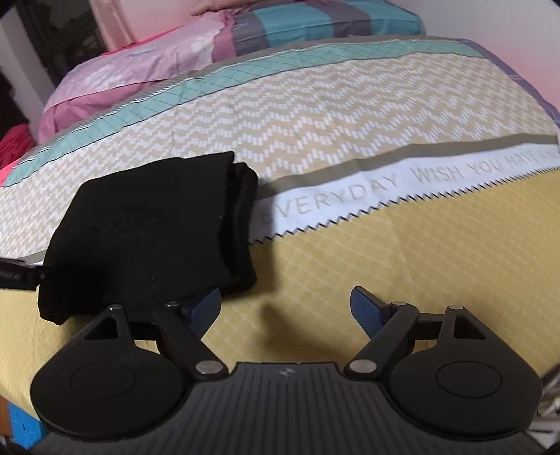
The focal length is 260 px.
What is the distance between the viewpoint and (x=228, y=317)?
19.5 cm

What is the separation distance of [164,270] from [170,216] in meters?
0.048

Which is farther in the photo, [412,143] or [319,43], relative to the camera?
[319,43]

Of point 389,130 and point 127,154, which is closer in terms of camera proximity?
point 389,130

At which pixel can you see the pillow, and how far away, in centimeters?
[140, 70], 74.1 centimeters

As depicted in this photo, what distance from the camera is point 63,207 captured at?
1.131 ft

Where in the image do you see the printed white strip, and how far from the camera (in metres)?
(403, 179), 0.235 metres

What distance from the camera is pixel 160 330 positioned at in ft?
0.246

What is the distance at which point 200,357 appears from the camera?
60 mm

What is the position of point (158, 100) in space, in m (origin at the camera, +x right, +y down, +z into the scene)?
(-0.258, -0.260, 0.433)

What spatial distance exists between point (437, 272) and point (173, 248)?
213 mm

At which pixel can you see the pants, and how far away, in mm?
[151, 231], 204 mm

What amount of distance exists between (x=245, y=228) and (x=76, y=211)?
8.21 inches

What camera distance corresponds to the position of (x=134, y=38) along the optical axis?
3.489 ft

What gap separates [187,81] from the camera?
1.447 feet

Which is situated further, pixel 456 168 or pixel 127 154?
pixel 127 154

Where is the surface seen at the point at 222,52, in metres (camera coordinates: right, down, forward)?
(-0.227, -0.634, 0.755)

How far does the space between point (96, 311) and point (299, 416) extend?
0.784ft

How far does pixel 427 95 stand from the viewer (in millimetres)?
303

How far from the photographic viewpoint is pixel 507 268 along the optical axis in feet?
0.545
